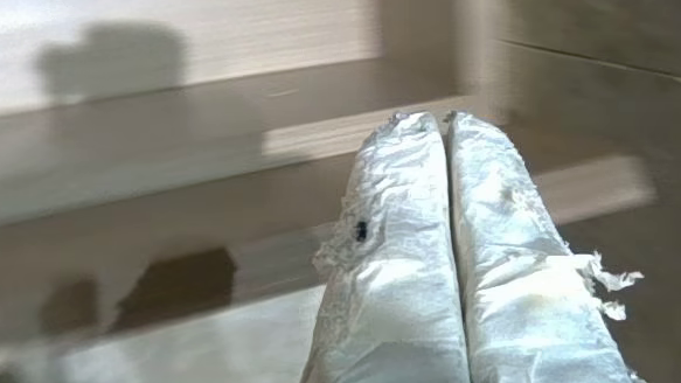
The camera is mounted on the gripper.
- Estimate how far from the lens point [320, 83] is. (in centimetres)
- 43.4 centimetres.
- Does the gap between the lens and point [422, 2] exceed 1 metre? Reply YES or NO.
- NO.
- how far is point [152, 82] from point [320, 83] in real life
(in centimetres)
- 9.7 centimetres.
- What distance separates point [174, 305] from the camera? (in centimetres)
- 27.4 centimetres.
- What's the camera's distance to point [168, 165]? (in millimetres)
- 337 millimetres.
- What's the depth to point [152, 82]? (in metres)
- 0.440 metres.
